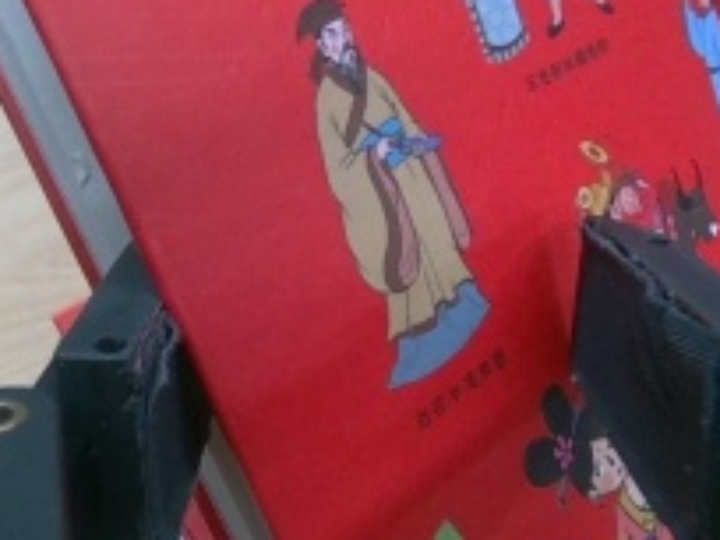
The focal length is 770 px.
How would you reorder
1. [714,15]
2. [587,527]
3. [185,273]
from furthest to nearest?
[714,15]
[587,527]
[185,273]

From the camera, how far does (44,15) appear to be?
0.067 metres

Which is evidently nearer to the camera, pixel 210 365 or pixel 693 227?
pixel 210 365

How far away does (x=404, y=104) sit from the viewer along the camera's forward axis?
0.088 meters

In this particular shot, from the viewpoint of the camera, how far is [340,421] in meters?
0.083

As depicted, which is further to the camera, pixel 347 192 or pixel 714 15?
pixel 714 15

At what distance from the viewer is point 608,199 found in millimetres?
107

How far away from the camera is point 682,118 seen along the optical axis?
120mm

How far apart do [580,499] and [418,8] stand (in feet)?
0.217

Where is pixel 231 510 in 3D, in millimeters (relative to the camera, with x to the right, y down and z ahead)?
(-14, 26, 83)

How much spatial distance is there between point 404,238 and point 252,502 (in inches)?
1.30

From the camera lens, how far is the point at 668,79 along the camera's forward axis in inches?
4.63

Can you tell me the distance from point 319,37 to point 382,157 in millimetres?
15

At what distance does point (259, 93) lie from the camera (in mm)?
78

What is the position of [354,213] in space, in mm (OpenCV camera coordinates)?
(-1, -6, 84)

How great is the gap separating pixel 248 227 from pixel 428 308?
0.024 metres

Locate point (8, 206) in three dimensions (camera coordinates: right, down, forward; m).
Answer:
(-0.125, -0.023, 0.264)

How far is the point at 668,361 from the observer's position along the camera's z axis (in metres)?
0.077

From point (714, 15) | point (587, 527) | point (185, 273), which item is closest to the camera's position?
point (185, 273)

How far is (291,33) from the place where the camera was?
3.16 inches

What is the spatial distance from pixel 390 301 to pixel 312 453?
0.061 feet

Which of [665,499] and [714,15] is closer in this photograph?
[665,499]
